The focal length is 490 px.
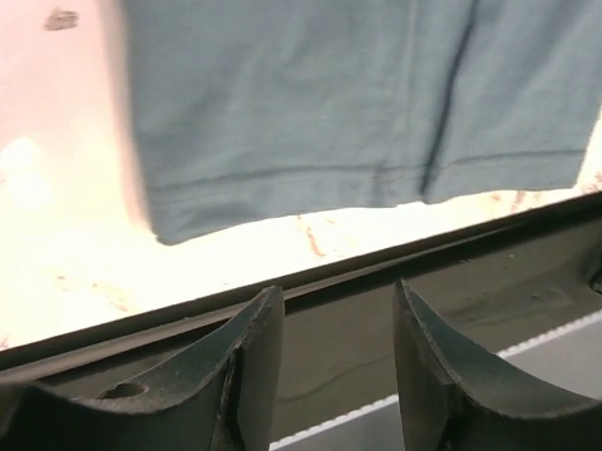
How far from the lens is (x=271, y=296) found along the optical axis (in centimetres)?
13.6

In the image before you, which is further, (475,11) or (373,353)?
(373,353)

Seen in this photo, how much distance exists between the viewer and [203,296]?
264mm

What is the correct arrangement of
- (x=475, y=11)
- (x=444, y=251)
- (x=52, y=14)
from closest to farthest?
(x=52, y=14)
(x=475, y=11)
(x=444, y=251)

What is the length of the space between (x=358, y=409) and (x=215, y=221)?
20.6 cm

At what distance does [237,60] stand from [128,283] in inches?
4.63

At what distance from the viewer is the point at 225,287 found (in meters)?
0.266

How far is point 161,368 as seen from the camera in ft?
0.290

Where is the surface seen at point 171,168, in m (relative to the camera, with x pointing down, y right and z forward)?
(-0.025, -0.056, 0.220)

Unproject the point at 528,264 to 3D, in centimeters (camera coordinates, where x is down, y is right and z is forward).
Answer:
(3.0, 17.1, 35.5)

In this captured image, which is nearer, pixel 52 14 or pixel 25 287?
pixel 52 14

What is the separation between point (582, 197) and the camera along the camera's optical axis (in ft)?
1.127

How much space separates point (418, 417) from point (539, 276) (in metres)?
0.315

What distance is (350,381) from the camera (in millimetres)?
343

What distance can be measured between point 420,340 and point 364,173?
0.169 meters

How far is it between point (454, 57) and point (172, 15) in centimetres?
13.6

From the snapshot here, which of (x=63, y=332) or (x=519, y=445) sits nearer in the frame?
(x=519, y=445)

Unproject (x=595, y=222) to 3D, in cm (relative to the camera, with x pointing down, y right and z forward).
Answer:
(-0.3, 22.6, 35.9)

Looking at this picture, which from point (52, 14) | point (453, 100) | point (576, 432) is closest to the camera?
point (576, 432)

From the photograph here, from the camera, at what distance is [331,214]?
0.873ft

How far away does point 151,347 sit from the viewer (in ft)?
0.879

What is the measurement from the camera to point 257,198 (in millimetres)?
243

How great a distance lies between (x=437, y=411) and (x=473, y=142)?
0.225 m
